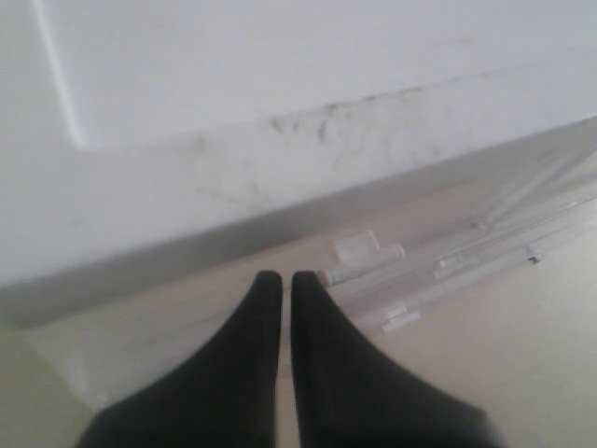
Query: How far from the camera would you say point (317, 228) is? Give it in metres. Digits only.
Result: 0.078
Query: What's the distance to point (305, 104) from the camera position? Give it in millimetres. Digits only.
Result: 78
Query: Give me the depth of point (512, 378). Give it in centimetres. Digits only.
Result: 29.0
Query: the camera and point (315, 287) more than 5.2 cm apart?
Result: Yes
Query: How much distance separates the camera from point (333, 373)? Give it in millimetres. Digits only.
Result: 69
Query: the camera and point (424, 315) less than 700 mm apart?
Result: Yes
